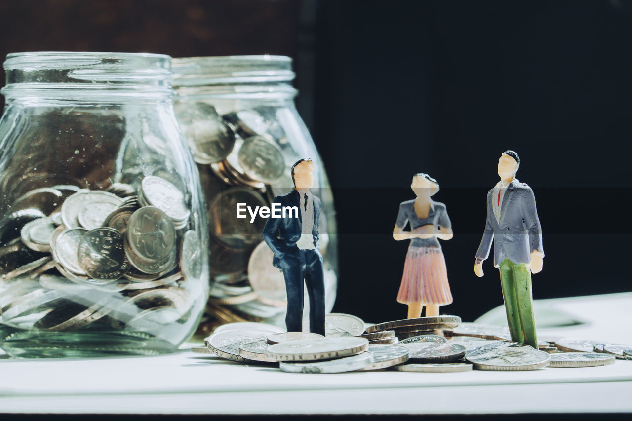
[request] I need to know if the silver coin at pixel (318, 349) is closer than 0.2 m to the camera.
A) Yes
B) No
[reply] B)
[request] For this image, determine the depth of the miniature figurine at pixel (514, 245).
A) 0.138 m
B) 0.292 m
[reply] B)
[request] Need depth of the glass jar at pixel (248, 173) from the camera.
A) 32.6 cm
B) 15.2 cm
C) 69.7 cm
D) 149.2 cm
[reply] A)
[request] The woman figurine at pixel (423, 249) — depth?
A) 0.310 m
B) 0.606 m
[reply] A)
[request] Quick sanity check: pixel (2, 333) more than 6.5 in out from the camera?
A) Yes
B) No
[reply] A)
